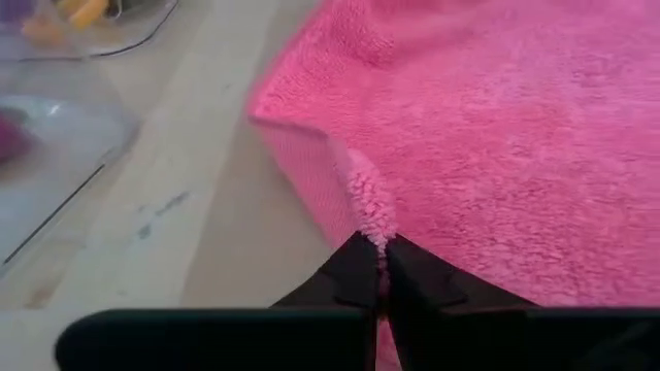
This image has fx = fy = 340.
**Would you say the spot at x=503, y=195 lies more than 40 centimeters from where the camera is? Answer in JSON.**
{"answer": false}

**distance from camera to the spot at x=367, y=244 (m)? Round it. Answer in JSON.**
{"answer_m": 0.09}

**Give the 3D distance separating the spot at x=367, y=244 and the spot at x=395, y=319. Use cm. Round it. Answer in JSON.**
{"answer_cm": 2}

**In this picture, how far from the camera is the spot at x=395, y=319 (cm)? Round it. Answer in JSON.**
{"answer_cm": 8}

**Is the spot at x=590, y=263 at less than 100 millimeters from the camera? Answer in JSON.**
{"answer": false}

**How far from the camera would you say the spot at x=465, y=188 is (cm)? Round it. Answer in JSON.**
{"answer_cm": 17}

